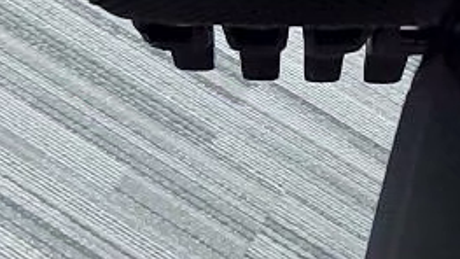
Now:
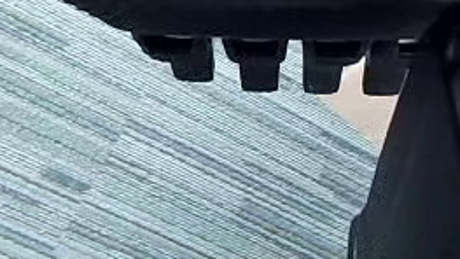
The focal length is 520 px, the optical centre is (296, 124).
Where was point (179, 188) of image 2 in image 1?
out of view
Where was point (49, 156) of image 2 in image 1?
[185, 252]
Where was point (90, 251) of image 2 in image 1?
out of view
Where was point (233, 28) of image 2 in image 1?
on the gripper
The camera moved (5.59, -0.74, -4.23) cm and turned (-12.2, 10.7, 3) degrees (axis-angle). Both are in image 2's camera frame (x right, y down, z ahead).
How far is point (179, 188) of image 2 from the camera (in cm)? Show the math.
Match in image 1: out of view, so can't triangulate
Depth by eye ~ 58.3 cm
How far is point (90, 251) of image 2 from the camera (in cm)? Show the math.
Match in image 1: out of view, so can't triangulate
Depth by eye ~ 55.0 cm
